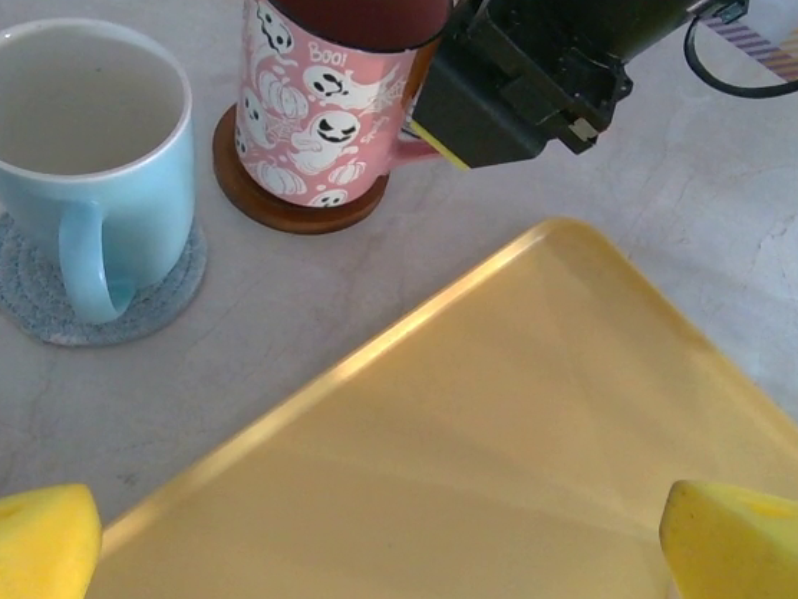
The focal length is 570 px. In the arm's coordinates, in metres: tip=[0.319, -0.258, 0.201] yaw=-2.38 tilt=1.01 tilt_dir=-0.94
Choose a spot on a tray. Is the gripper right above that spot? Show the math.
Tray: at (498, 443)
Going straight down, the gripper lands at: (296, 591)
Gap right in the image ≈ 0.099 m
Gap up in the image ≈ 0.070 m
Image right, in the arm's axes = (cos(yaw), sin(yaw)) = (cos(-2.38), sin(-2.38)) = (-0.724, -0.690)
Image up, in the arm's axes = (-sin(yaw), cos(yaw)) = (0.690, -0.724)
Move = gap right × image right + gap up × image up = 0.099 × (-0.724, -0.690) + 0.070 × (0.690, -0.724) = (-0.023, -0.119) m
New position = tip + move = (0.319, -0.258) + (-0.023, -0.119) = (0.296, -0.377) m
Length of the move = √((-0.023)² + (-0.119)²) = 0.121 m
Lined up (within 0.02 m)? 0.121 ≥ 0.02, so no
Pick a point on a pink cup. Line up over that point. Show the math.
Pink cup: at (326, 99)
Going straight down, the gripper lands at: (296, 591)
Gap right in the image ≈ -0.006 m, after correcting for the viewing angle (in raw pixels, the point is right of the landing spot)
Gap up in the image ≈ 0.183 m
Image right, in the arm's axes = (cos(yaw), sin(yaw)) = (cos(-2.38), sin(-2.38)) = (-0.724, -0.690)
Image up, in the arm's axes = (-sin(yaw), cos(yaw)) = (0.690, -0.724)
Move = gap right × image right + gap up × image up = -0.006 × (-0.724, -0.690) + 0.183 × (0.690, -0.724) = (0.131, -0.128) m
New position = tip + move = (0.319, -0.258) + (0.131, -0.128) = (0.450, -0.386) m
Length of the move = √(0.131² + (-0.128)²) = 0.183 m
Lined up to begin with (within 0.02 m)? 0.183 ≥ 0.02, so no
